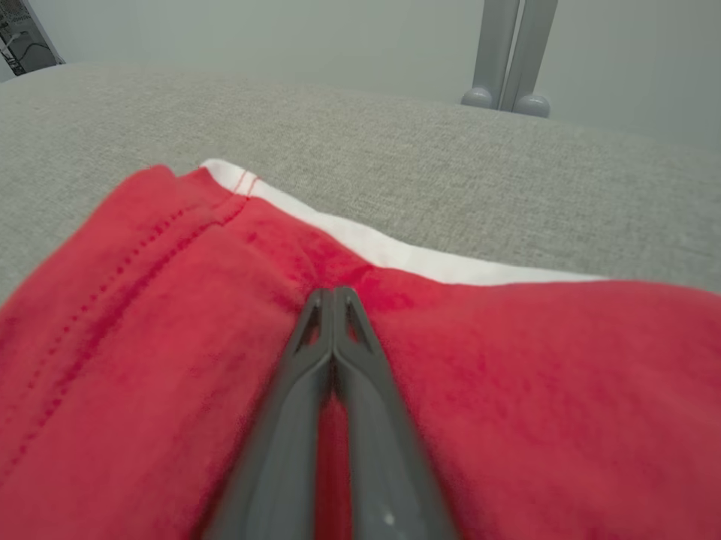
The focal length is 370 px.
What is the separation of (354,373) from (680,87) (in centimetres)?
50.6

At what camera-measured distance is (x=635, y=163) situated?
0.534 ft

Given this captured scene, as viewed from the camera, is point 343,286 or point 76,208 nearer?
point 343,286

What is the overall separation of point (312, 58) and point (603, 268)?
571 mm

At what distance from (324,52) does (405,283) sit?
55.0cm

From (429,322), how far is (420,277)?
0.061ft

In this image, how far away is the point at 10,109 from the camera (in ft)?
0.801

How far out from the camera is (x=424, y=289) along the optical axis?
4.40 inches

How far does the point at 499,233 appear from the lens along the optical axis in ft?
0.422

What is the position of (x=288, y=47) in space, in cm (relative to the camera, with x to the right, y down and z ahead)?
(-11.3, -34.9, 56.7)

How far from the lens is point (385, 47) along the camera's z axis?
0.504 meters

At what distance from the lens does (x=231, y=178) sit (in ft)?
0.490

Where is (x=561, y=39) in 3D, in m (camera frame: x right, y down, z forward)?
(0.217, -0.251, 0.418)

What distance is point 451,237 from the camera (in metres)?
0.127

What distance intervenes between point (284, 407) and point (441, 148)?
13.9 cm

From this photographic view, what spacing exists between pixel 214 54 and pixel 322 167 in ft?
2.098

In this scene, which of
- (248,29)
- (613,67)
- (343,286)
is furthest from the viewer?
(248,29)

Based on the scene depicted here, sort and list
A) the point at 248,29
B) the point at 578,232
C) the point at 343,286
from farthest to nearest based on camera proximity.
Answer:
the point at 248,29 → the point at 578,232 → the point at 343,286

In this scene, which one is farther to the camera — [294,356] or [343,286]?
[343,286]

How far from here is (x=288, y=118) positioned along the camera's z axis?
0.196 meters

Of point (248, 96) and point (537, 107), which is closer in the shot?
point (248, 96)

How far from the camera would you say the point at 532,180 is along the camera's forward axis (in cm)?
15.1

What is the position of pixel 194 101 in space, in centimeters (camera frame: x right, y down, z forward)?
(-10.3, -10.6, 22.0)
